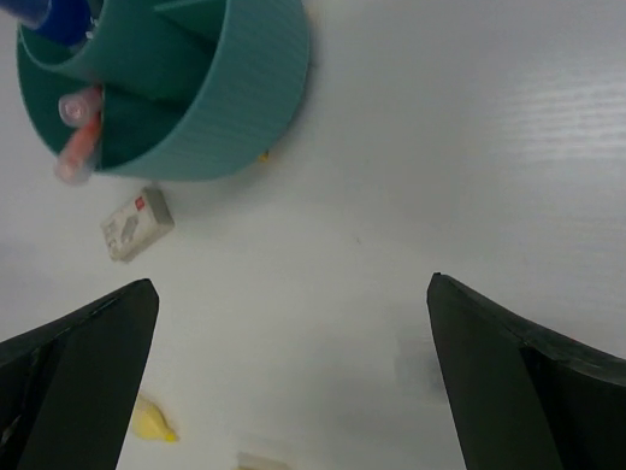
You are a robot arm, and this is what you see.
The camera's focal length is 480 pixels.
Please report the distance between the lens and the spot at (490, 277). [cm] 23.7 centimetres
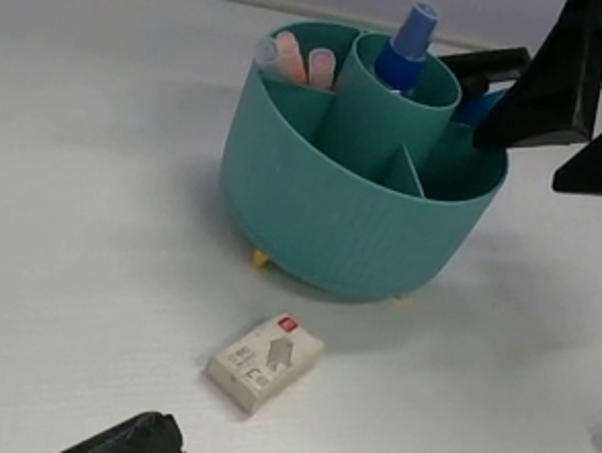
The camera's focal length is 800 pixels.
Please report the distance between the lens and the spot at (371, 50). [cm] 44.9 centimetres
